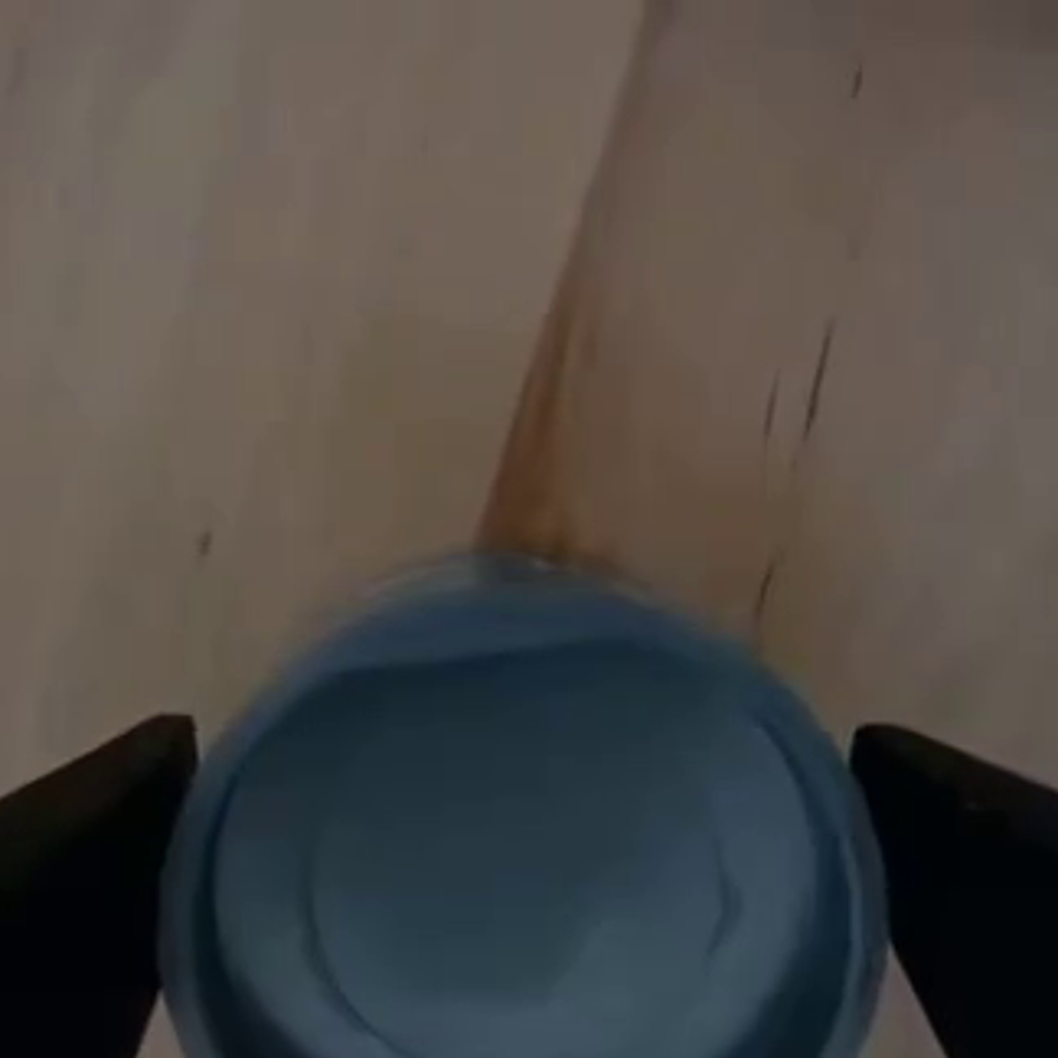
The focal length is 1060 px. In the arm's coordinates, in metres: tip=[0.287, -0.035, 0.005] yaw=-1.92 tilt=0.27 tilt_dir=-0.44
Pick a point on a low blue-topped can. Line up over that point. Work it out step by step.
Low blue-topped can: at (527, 863)
Spot straight below the gripper: (550, 782)
Error right in the picture: about -0.004 m
Error up in the picture: about -0.004 m
Picture right, in the arm's axes = (cos(yaw), sin(yaw)) = (cos(-1.92), sin(-1.92)) = (-0.342, -0.940)
Picture up, in the arm's axes = (-sin(yaw), cos(yaw)) = (0.940, -0.342)
Move = error right * picture right + error up * picture up = -0.004 * (-0.342, -0.940) + (-0.004) * (0.940, -0.342) = (-0.002, 0.005) m
Goal = tip + move = (0.287, -0.035) + (-0.002, 0.005) = (0.285, -0.030) m
Length of the move = sqrt((-0.002)^2 + 0.005^2) = 0.005 m
Lined up to begin with (within 0.02 m)? 0.005 < 0.02, so yes
